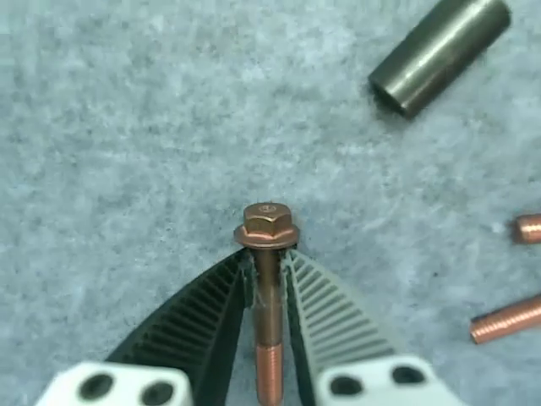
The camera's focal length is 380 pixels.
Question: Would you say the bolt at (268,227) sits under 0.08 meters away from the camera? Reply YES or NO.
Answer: NO

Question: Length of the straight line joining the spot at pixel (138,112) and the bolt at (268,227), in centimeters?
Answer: About 5.6 centimeters apart.

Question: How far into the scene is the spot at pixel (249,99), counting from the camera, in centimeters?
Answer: Depth: 12.0 centimeters.

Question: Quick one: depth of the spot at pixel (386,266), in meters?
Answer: The spot at pixel (386,266) sits about 0.135 meters away.

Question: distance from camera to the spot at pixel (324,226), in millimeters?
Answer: It's about 131 millimeters away.

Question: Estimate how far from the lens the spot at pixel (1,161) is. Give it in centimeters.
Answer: That's 12.8 centimeters.

